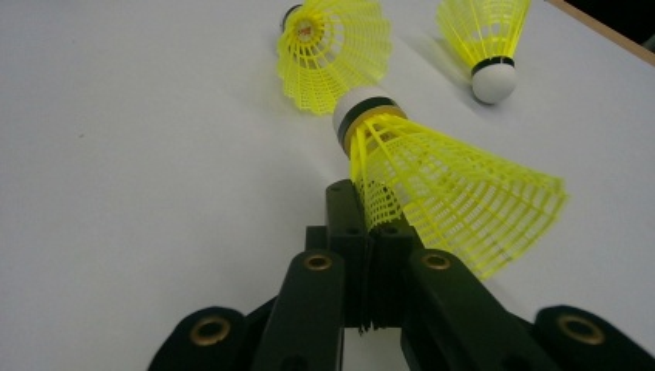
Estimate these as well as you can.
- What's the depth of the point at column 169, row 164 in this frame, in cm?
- 15.7 centimeters
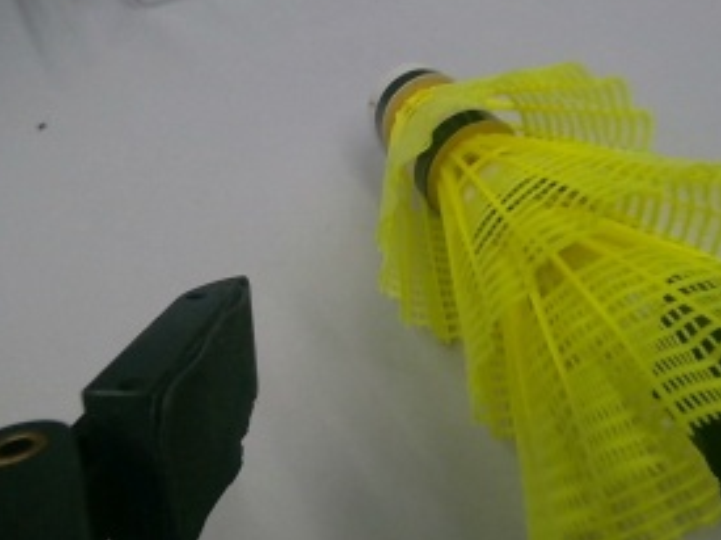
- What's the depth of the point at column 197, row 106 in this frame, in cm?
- 19.6 centimeters
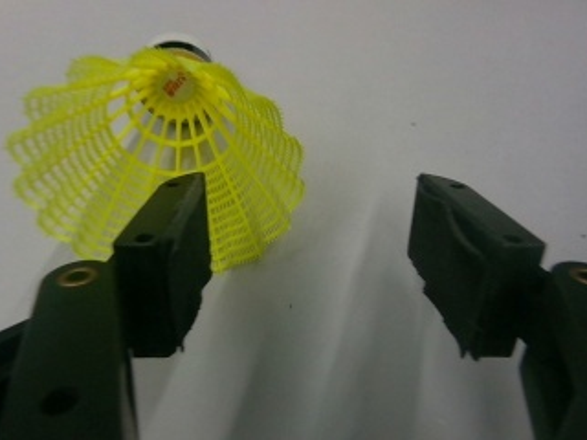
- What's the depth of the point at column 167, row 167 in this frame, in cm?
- 11.9 centimeters
